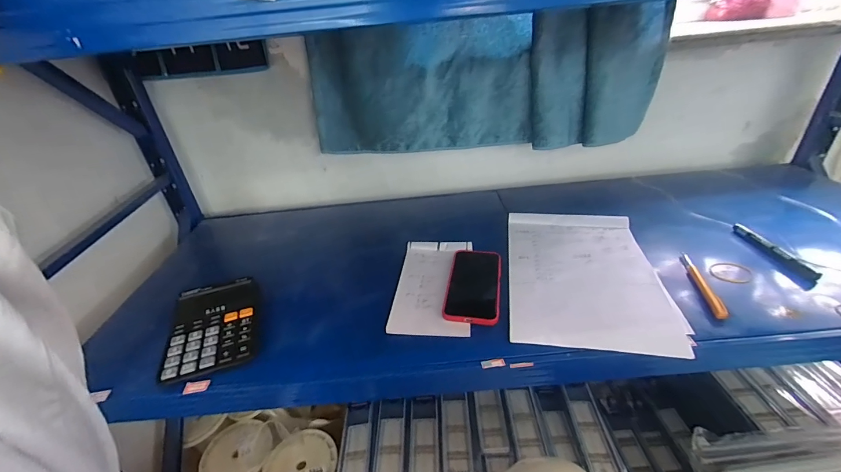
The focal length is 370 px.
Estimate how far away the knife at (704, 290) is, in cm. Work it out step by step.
Edge pixels: (684, 253), (724, 319)
Physical size parallel to the image plane ≈ 11.0 cm
Size in the image = √((724 - 684)² + (319 - 253)²) = 77 px
Depth = focal length · physical size / size in the image = 370 · 11.0 / 77 = 52.9 cm
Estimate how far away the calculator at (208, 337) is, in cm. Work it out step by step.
Edge pixels: (253, 279), (160, 382)
Physical size parallel to the image plane ≈ 19.5 cm
Size in the image = √((253 - 160)² + (382 - 279)²) = 139 px
Depth = focal length · physical size / size in the image = 370 · 19.5 / 139 = 51.9 cm
